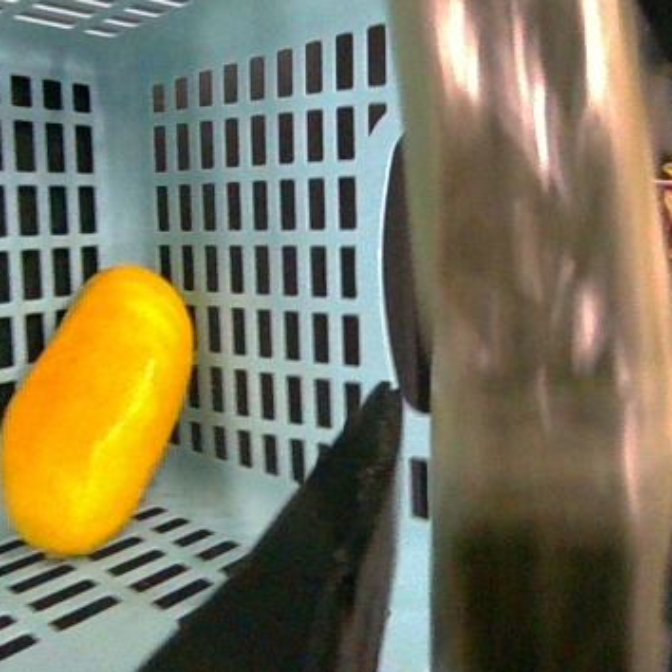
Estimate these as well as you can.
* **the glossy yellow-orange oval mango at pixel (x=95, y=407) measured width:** 60 millimeters
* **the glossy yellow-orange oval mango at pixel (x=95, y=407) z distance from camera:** 291 millimeters
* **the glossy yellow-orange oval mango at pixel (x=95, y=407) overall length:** 113 millimeters
